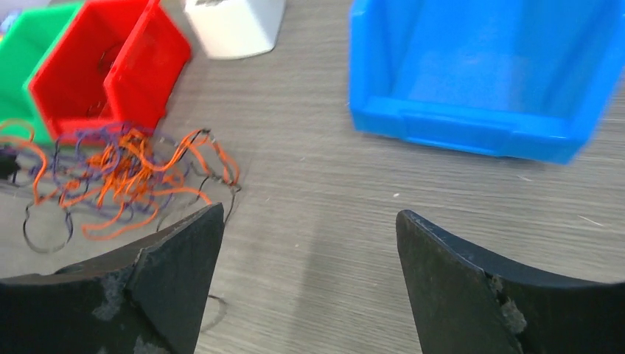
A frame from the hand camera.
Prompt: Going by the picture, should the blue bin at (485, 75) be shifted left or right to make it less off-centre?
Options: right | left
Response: left

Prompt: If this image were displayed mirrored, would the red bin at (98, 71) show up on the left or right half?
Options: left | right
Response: right

